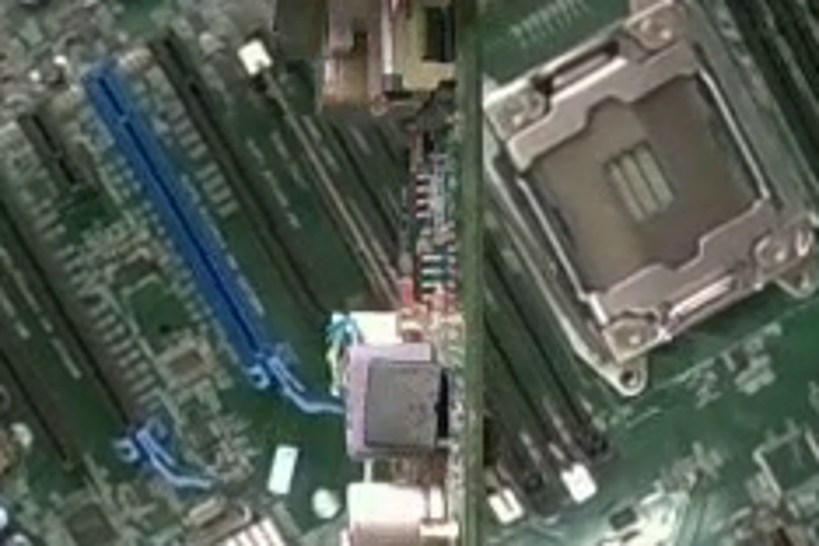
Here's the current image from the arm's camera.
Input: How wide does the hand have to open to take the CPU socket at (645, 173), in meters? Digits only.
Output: 0.08
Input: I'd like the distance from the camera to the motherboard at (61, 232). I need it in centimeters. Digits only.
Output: 38
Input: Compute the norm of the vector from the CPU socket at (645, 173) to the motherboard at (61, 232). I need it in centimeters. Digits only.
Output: 16
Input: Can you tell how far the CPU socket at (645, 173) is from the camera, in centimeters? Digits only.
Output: 38
